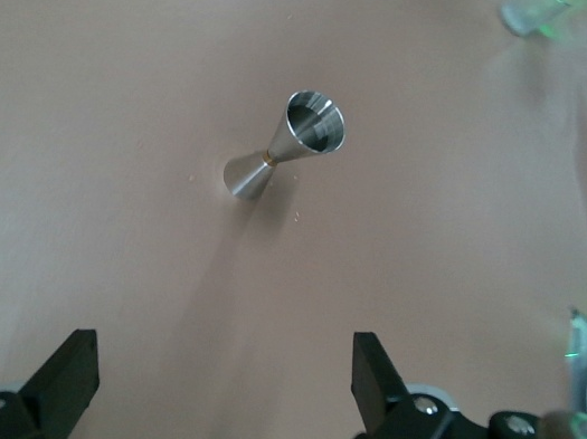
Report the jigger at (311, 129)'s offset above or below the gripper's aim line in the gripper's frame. Up by 8.2 centimetres.
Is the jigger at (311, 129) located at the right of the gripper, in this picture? Yes.
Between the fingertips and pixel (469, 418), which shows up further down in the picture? Pixel (469, 418).
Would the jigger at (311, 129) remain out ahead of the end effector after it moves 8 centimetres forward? Yes.
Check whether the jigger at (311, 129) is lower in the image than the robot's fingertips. No.
